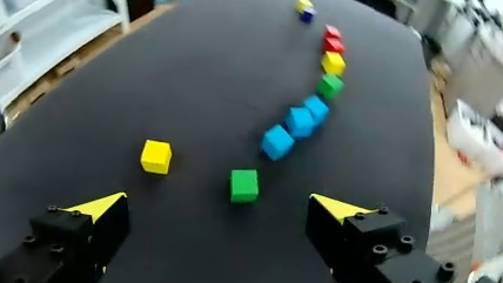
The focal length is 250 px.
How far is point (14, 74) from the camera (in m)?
1.141
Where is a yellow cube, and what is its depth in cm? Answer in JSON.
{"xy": [156, 152], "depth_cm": 29.8}
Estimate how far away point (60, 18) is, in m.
1.598
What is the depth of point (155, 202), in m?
0.284
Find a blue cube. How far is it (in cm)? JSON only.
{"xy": [277, 143], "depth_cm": 31.3}
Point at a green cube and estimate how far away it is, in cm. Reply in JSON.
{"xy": [243, 179], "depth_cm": 28.0}
